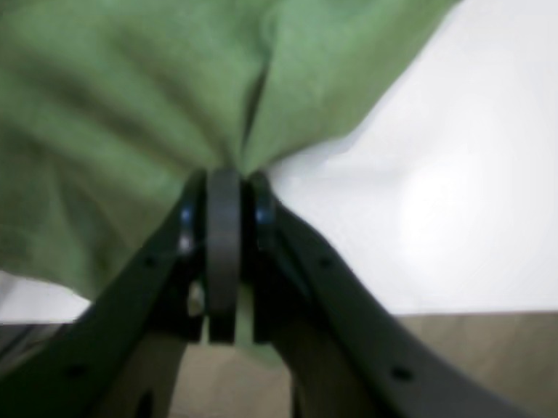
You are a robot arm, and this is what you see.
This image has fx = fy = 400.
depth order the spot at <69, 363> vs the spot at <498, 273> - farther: spot at <498, 273>
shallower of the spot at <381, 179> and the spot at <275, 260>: spot at <275, 260>
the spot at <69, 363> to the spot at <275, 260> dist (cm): 4.5
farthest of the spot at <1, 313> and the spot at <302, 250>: spot at <1, 313>
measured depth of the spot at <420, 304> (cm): 17.5
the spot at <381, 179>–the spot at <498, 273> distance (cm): 6.2
